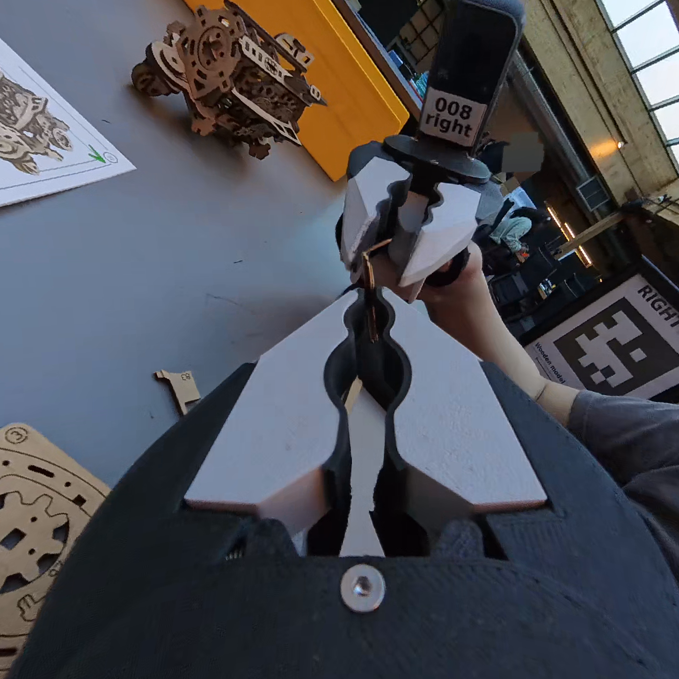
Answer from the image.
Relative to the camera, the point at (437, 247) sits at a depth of 15.9 cm.
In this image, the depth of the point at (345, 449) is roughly 7.7 cm.
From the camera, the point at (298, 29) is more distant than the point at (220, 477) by 29.0 cm.
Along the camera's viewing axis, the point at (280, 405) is 8.6 cm out.
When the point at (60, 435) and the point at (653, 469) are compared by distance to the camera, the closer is the point at (60, 435).
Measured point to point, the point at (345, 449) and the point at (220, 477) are 2.4 cm apart.
